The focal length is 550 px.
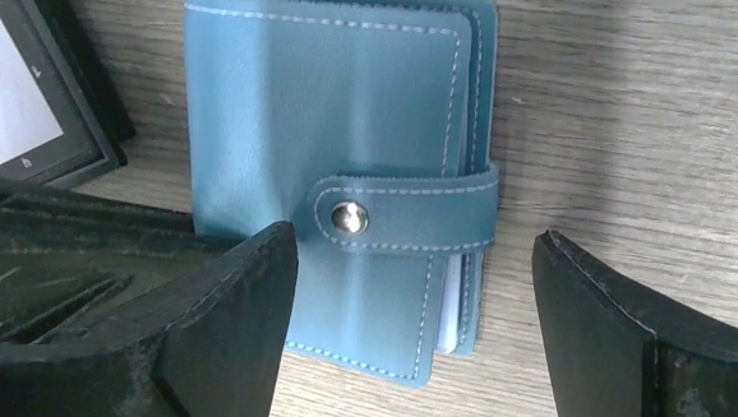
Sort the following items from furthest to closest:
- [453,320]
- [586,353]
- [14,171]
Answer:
[14,171]
[453,320]
[586,353]

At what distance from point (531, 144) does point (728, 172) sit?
0.049 meters

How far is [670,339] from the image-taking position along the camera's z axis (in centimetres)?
7.1

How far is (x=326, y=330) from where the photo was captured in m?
0.159

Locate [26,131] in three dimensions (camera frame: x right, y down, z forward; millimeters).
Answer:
(-99, -23, 169)

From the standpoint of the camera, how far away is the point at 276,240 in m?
0.135

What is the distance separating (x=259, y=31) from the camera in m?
0.132

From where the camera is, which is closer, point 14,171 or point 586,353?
point 586,353

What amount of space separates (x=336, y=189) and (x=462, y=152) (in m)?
0.033

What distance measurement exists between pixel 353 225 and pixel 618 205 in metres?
0.070

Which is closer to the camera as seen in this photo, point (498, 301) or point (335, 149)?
point (335, 149)

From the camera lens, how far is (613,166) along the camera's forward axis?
0.138 m

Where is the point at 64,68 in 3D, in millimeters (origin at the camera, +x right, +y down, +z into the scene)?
(-82, -38, 155)

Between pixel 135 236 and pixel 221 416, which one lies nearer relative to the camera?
pixel 221 416

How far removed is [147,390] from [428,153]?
8.1 cm

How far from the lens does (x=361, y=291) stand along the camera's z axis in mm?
150

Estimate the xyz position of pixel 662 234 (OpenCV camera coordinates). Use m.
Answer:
(0.078, 0.007, 0.140)

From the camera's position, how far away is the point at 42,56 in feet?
0.517

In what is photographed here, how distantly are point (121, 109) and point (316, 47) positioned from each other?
0.256 feet

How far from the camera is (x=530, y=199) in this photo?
148 millimetres

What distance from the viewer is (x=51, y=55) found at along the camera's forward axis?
0.156 metres

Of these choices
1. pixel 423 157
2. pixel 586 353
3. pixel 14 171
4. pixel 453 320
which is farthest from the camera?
pixel 14 171
